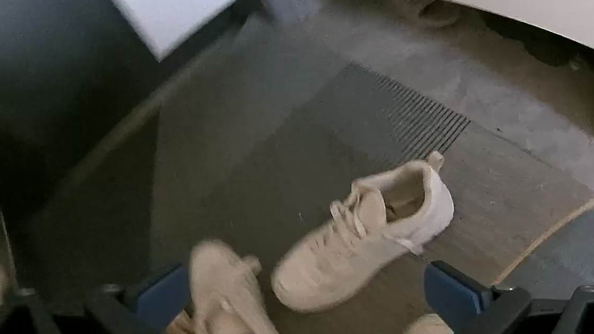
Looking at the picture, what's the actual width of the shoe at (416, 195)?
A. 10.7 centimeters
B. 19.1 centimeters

A.

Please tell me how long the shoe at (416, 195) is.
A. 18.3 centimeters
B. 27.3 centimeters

B.

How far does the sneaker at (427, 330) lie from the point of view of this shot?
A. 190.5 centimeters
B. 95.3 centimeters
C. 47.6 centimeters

C.

